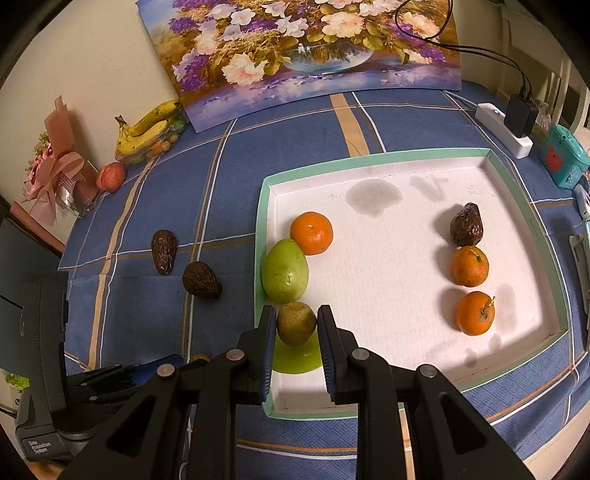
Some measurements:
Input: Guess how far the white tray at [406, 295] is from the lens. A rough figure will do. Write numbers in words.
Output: one hundred seventy-two millimetres
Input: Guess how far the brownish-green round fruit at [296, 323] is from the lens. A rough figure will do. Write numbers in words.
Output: one hundred nineteen millimetres
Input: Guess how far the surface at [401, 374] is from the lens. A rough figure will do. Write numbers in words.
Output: sixty-nine millimetres
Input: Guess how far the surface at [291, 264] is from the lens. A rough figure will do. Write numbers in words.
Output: one hundred seventy-five millimetres
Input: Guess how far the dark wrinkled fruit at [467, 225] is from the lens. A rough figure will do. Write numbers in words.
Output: one hundred fifty-three millimetres
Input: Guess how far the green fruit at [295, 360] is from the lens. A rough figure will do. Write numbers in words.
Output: one hundred forty-five millimetres
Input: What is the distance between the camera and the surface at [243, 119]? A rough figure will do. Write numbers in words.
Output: three hundred seventy-nine millimetres
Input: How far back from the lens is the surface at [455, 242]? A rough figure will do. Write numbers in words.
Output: one hundred sixty-nine millimetres
